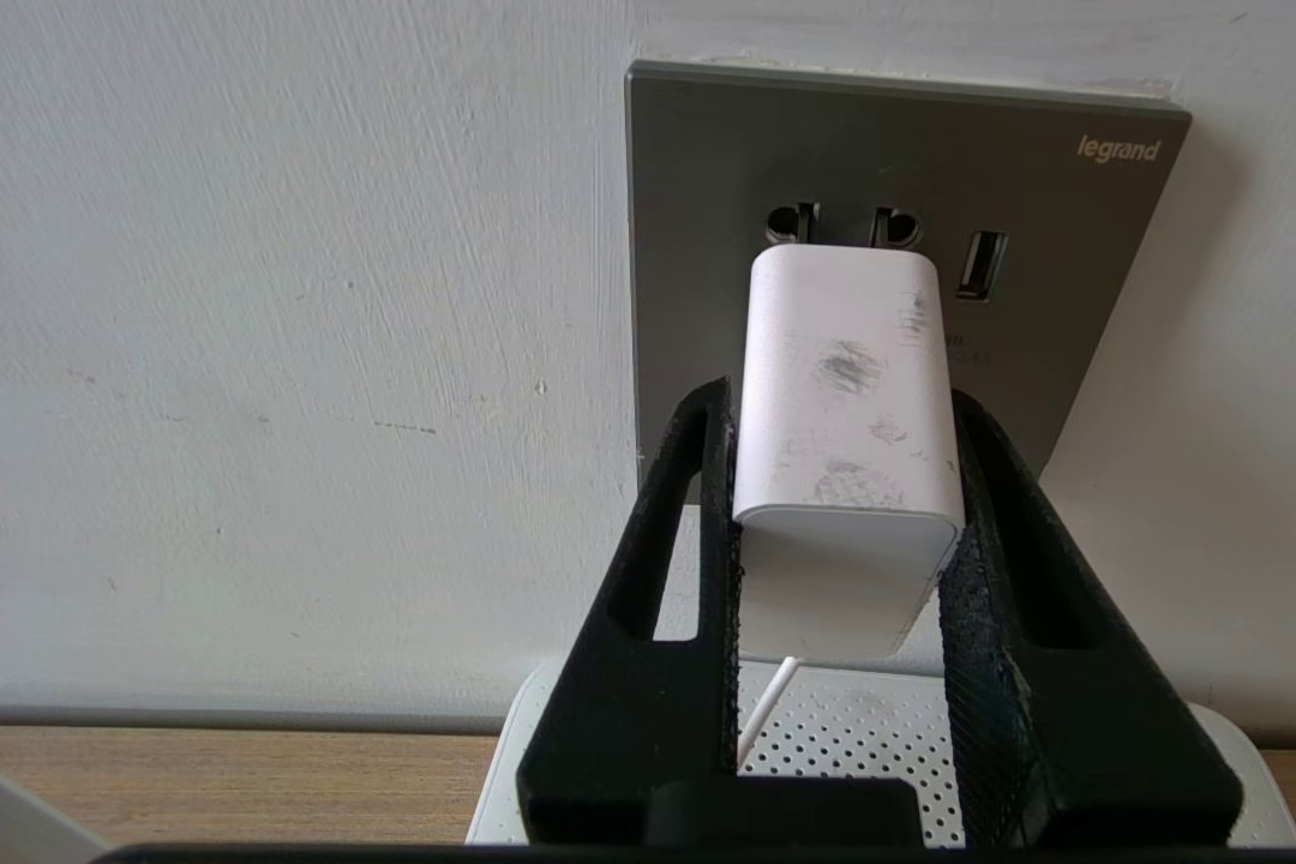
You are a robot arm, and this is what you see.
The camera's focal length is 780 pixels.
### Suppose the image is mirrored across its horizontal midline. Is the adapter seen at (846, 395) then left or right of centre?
right

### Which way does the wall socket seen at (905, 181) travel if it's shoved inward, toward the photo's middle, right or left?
left

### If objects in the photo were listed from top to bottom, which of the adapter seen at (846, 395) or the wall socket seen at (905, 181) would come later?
the adapter

